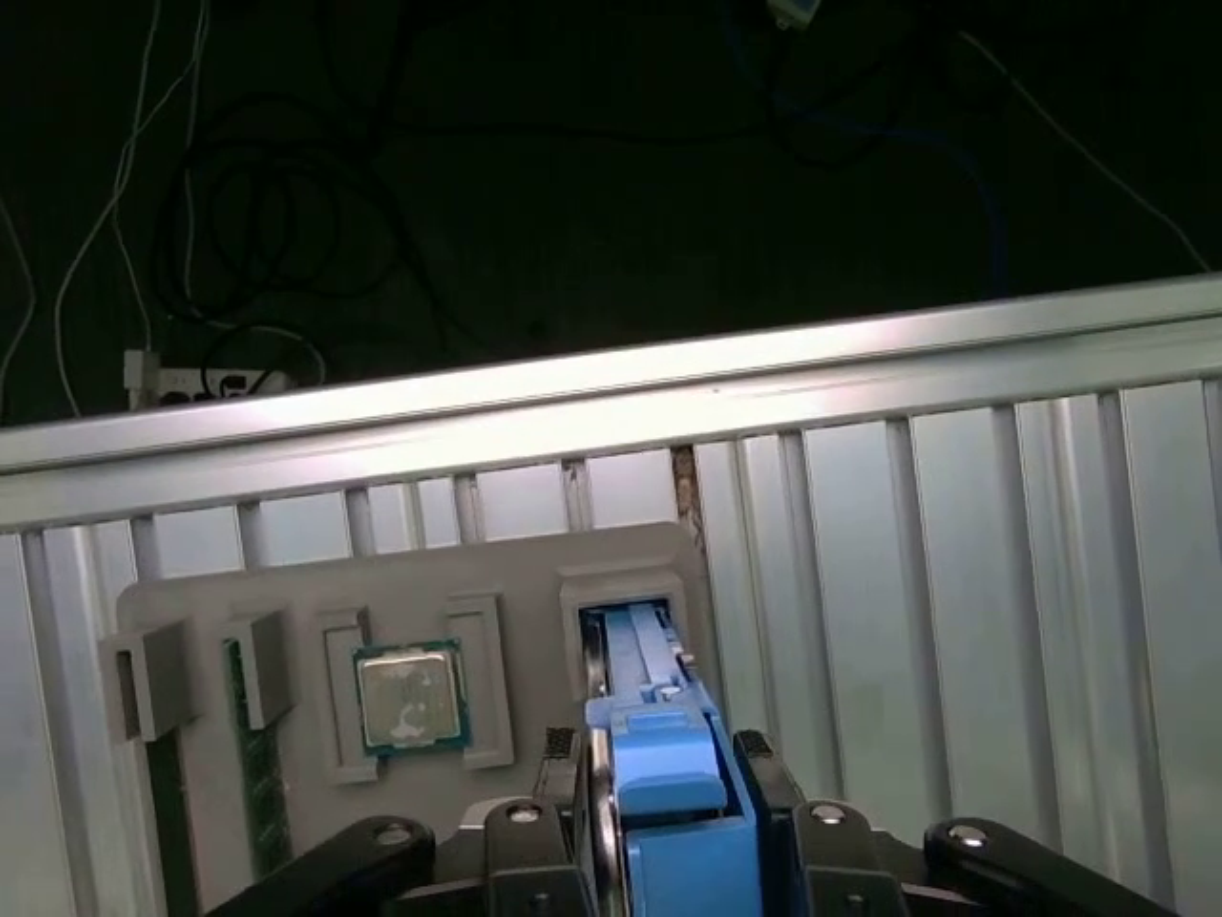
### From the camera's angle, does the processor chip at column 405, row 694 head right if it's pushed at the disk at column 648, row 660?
Yes.

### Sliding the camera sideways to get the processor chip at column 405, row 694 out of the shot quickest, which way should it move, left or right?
Right.

